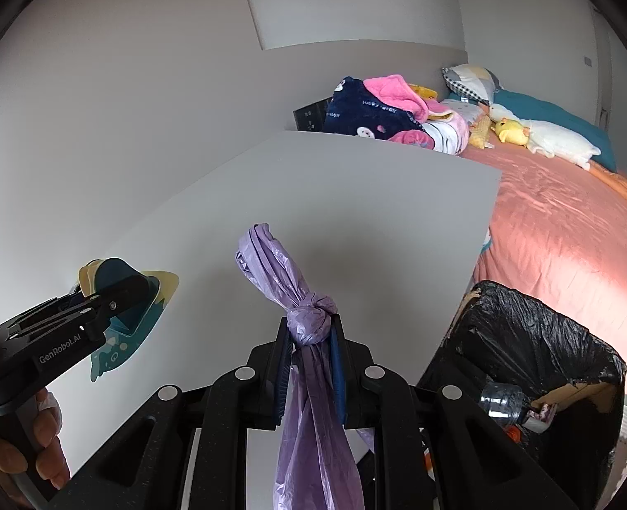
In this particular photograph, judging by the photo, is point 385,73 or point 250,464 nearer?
point 250,464

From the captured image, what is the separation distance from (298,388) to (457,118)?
3.344ft

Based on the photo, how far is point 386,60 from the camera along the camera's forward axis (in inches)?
30.16

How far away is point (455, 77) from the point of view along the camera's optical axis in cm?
118.3

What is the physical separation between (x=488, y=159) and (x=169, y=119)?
1.137 m

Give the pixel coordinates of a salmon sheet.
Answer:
(559, 232)

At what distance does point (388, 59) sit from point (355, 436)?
1.145 m

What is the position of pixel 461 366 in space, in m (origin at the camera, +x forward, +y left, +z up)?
(0.324, -0.234, -0.174)

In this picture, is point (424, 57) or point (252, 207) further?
point (424, 57)

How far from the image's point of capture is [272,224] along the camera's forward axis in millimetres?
303

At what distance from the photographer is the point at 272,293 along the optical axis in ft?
0.402

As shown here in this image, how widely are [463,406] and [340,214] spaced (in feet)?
0.826

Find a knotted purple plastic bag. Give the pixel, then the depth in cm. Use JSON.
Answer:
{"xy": [311, 314], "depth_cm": 10.7}

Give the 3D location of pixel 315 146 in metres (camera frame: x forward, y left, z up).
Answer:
(0.454, -0.004, 0.206)

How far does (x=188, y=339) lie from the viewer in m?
0.206

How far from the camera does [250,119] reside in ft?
1.649

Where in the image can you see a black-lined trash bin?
[538, 356]

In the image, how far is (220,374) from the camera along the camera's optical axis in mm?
178

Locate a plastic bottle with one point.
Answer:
[503,401]

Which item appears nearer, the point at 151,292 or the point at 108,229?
the point at 151,292

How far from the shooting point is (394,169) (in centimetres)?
33.9
